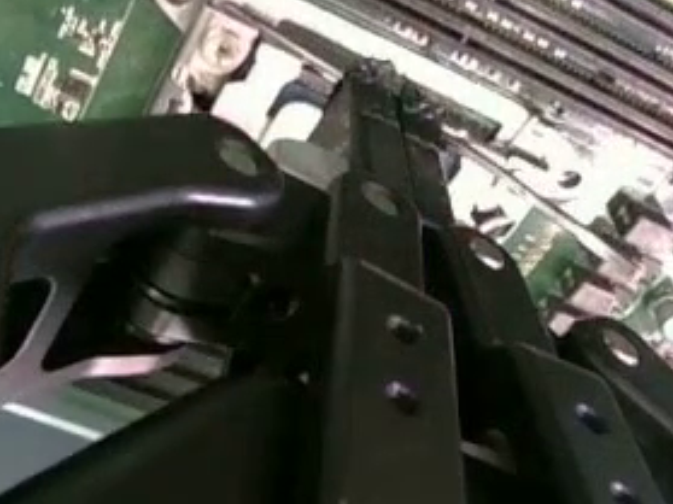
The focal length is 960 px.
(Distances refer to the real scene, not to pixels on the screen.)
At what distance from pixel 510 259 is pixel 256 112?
82 millimetres

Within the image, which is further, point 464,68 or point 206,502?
point 464,68

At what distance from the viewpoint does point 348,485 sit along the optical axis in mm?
71

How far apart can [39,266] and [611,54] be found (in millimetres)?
138

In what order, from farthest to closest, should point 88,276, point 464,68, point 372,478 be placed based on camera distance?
point 464,68, point 88,276, point 372,478

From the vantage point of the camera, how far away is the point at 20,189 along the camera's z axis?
8.9 centimetres

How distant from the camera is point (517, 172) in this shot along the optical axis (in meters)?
0.209

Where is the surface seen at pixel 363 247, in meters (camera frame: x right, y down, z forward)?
(0.003, -0.001, 0.107)

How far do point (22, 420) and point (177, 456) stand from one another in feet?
0.599

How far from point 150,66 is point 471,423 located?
0.120 meters

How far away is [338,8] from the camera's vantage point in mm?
187

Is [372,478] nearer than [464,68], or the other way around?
[372,478]

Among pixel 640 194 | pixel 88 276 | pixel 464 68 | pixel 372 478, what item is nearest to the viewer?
pixel 372 478

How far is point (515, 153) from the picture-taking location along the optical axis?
206 mm

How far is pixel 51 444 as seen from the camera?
0.242 metres

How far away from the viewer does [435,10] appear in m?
0.185

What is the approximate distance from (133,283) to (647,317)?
0.538ft

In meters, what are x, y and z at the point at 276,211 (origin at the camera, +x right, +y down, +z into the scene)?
(-0.007, -0.005, 0.112)

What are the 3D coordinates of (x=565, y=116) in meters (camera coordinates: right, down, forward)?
(0.048, -0.029, 0.203)

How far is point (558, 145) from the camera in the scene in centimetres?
20.7

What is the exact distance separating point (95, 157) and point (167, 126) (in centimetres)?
1.4

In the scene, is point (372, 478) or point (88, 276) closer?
point (372, 478)

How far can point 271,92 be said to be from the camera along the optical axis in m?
0.190
